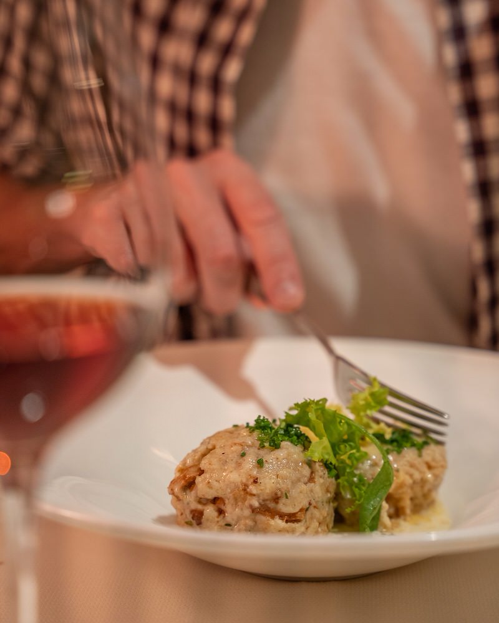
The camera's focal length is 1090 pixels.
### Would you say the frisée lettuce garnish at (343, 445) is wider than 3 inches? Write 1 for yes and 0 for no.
0

